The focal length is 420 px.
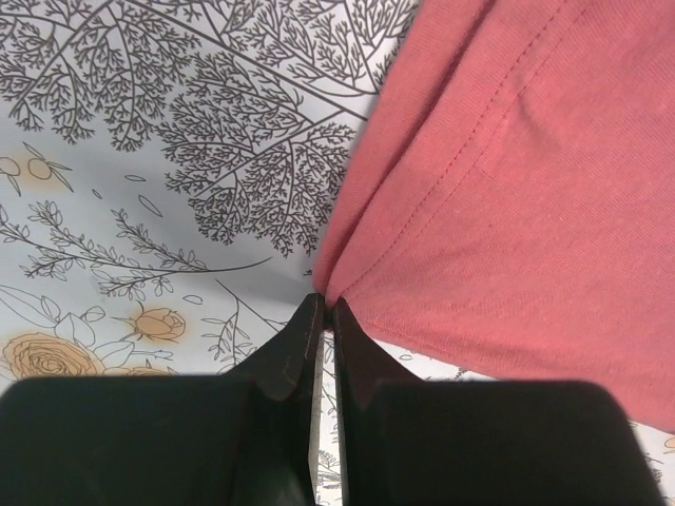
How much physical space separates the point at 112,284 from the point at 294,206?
7.4 centimetres

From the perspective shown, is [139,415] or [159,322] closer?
[139,415]

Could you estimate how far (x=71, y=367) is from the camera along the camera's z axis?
174 mm

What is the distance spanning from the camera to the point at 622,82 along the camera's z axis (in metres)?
0.10

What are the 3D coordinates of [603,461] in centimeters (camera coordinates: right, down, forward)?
(2.0, 1.5, 3.0)

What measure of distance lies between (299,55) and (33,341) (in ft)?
0.50

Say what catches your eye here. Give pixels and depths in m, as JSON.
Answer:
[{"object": "rose-red cloth", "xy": [527, 211], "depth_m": 0.127}]

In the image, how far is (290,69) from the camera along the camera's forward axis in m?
0.11

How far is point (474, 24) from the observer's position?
0.324 ft

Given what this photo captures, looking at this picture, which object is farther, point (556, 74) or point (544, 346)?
point (544, 346)

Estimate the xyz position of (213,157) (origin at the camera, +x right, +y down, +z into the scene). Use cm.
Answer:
(-3.4, -2.9, 12.1)

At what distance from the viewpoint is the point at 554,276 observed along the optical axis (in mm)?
142

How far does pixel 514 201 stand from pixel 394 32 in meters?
0.06

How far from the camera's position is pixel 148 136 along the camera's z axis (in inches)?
4.61

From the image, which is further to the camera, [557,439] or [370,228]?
[370,228]

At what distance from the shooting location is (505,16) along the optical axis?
0.319 ft

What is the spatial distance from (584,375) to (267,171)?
6.10 inches

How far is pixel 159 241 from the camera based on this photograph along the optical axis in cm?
13.7
